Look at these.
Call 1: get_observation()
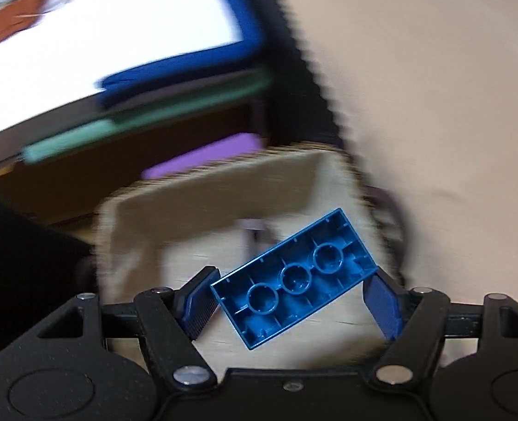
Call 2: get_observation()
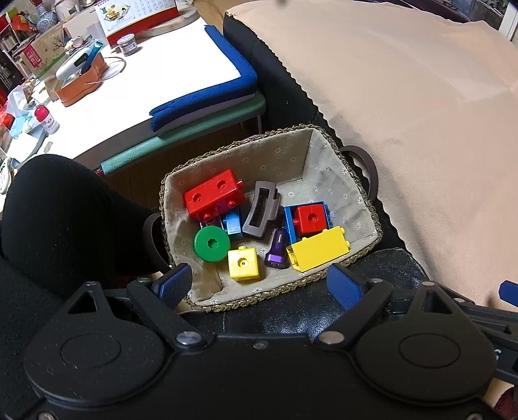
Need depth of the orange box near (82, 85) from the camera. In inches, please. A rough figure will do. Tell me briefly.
Looks like 17 inches.
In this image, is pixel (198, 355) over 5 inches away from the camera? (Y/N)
N
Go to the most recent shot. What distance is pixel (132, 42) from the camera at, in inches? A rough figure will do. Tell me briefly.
Pixel (132, 42) sits about 20 inches away.
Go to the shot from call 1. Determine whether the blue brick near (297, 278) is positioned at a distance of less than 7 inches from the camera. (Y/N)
Y
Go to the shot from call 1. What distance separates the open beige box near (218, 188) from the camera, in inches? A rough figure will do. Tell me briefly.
Roughly 13 inches from the viewpoint.
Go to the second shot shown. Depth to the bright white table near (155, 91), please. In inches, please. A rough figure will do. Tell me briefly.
The depth is 17 inches.
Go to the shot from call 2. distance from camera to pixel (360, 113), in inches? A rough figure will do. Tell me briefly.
Roughly 11 inches.
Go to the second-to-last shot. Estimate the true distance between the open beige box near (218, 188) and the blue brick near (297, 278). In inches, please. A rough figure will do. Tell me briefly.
About 8 inches.
